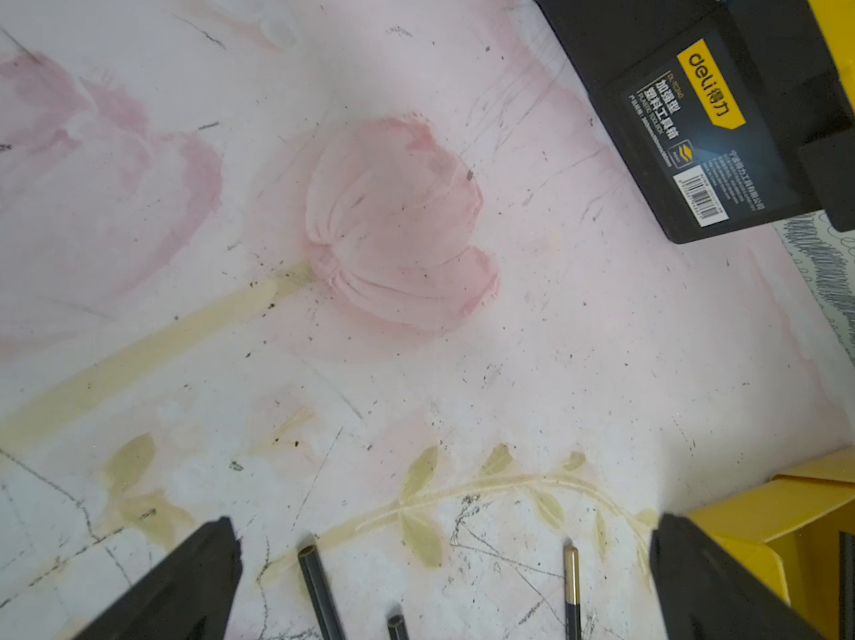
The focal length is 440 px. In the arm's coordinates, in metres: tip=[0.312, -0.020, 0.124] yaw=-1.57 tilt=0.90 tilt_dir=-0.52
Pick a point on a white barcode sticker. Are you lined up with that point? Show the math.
White barcode sticker: at (694, 183)
Where the gripper would land if lowered straight down: (307, 491)
Error right in the picture ≈ 0.236 m
Error up in the picture ≈ 0.177 m
Picture right, in the arm's axes = (cos(yaw), sin(yaw)) = (cos(-1.57), sin(-1.57)) = (0.001, -1.000)
Picture up, in the arm's axes = (-sin(yaw), cos(yaw)) = (1.000, 0.001)
Move = error right × picture right + error up × picture up = 0.236 × (0.001, -1.000) + 0.177 × (1.000, 0.001) = (0.177, -0.236) m
New position = tip + move = (0.312, -0.020) + (0.177, -0.236) = (0.489, -0.256) m
Distance to move = √(0.177² + (-0.236)²) = 0.295 m
Lined up (within 0.02 m)? 0.295 ≥ 0.02, so no
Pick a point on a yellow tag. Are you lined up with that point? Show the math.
Yellow tag: at (699, 62)
Where the gripper would land if lowered straight down: (307, 491)
Error right in the picture ≈ 0.188 m
Error up in the picture ≈ 0.220 m
Picture right, in the arm's axes = (cos(yaw), sin(yaw)) = (cos(-1.57), sin(-1.57)) = (0.001, -1.000)
Picture up, in the arm's axes = (-sin(yaw), cos(yaw)) = (1.000, 0.001)
Move = error right × picture right + error up × picture up = 0.188 × (0.001, -1.000) + 0.220 × (1.000, 0.001) = (0.220, -0.188) m
New position = tip + move = (0.312, -0.020) + (0.220, -0.188) = (0.532, -0.208) m
Distance to move = √(0.220² + (-0.188)²) = 0.289 m
Lined up (within 0.02 m)? 0.289 ≥ 0.02, so no
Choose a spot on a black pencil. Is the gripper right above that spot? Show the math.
Black pencil: at (307, 556)
Where the gripper would land if lowered straight down: (307, 491)
Error right in the picture ≈ 0.001 m
Error up in the picture ≈ -0.022 m
Picture right, in the arm's axes = (cos(yaw), sin(yaw)) = (cos(-1.57), sin(-1.57)) = (0.001, -1.000)
Picture up, in the arm's axes = (-sin(yaw), cos(yaw)) = (1.000, 0.001)
Move = error right × picture right + error up × picture up = 0.001 × (0.001, -1.000) + (-0.022) × (1.000, 0.001) = (-0.022, -0.001) m
New position = tip + move = (0.312, -0.020) + (-0.022, -0.001) = (0.290, -0.021) m
Distance to move = √((-0.022)² + (-0.001)²) = 0.022 m
Lined up (within 0.02 m)? 0.022 ≥ 0.02, so no
